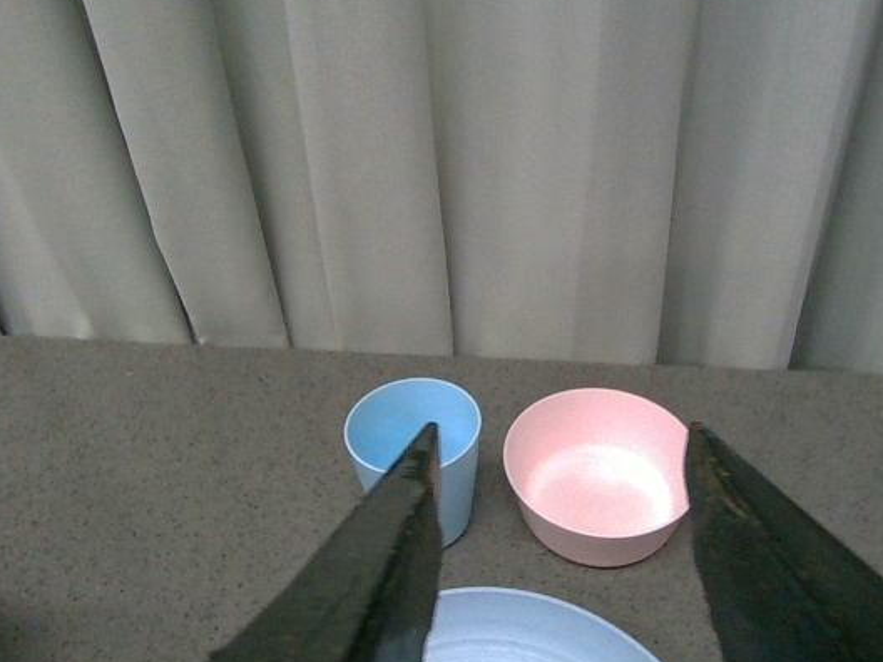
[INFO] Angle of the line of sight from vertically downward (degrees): 55
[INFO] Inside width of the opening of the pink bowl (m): 0.110
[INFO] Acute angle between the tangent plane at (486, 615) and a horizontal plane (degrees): 54
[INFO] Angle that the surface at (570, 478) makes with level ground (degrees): 9
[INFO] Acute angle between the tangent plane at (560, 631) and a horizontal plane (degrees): 51
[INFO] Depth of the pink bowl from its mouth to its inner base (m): 0.043
